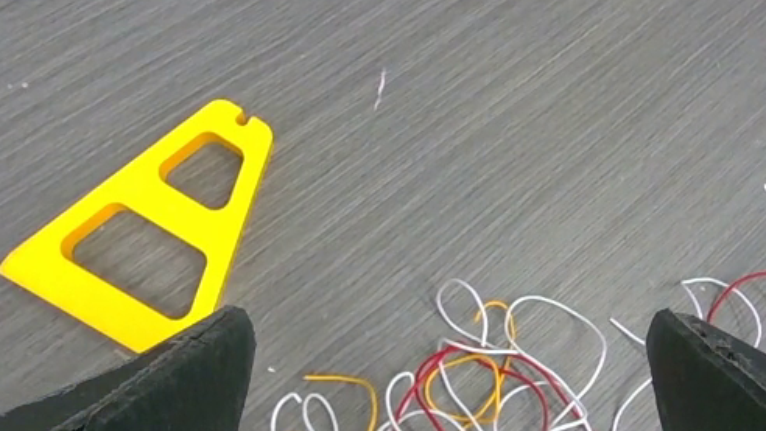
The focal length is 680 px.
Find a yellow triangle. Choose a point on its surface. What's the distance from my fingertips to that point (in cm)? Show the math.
Where the fingertips would meet: at (458, 322), depth ≈ 14.9 cm
Yellow triangle: at (39, 268), depth ≈ 30.0 cm
Ahead = object depth - fingertip depth = 30.0 - 14.9 = 15.1 cm
Right of the fingertips ≈ -19.1 cm
Down from the fingertips ≈ -0.5 cm
Distance = sqrt(ahead^2 + right^2 + down^2) = sqrt(15.1^2 + (-19.1)^2 + (-0.5)^2) = 24.4 cm
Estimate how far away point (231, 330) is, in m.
0.13
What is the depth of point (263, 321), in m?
0.33
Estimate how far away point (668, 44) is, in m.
0.42
